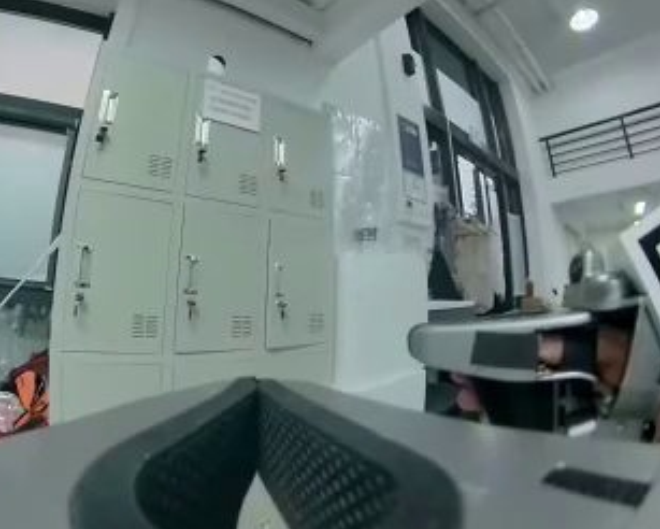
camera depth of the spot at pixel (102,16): 1.2 m
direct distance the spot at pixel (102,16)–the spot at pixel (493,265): 3.6 m
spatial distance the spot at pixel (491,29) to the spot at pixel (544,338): 6.2 m
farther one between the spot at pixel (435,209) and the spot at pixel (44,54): the spot at pixel (435,209)
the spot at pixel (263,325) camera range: 1.0 m
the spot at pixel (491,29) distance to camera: 4.4 m
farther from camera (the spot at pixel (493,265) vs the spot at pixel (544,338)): the spot at pixel (493,265)
